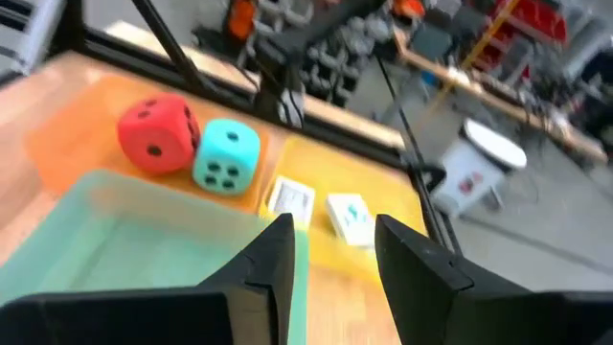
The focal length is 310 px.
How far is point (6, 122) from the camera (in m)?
0.394
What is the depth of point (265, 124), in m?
0.623
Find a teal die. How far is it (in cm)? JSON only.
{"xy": [228, 149], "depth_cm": 40.4}
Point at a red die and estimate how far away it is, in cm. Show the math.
Position in the image: (158, 129)
Endpoints: (123, 149), (196, 122)
Size in pixels = √((196 − 123)² + (149 − 122)²) = 78 px
Actual size ≈ 9.7 cm
Depth = focal length × actual size ÷ size in pixels = 310 × 9.7 ÷ 78 = 38.6 cm
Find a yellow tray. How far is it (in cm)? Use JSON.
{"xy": [329, 169], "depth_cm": 55.7}
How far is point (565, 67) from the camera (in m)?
3.971
